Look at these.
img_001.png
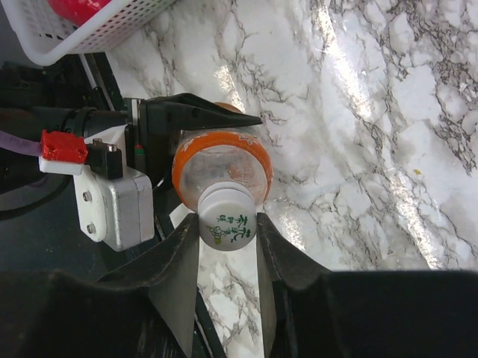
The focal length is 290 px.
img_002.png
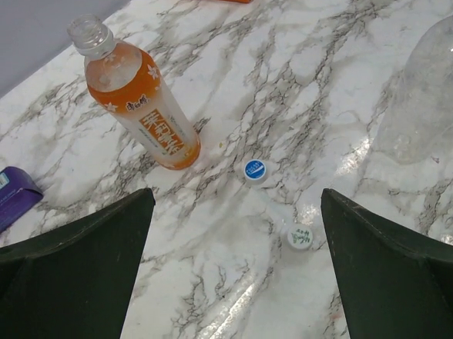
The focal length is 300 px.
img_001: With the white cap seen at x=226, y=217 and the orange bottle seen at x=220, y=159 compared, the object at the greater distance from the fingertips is the orange bottle.
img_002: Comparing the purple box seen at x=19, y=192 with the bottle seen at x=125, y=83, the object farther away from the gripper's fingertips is the purple box.
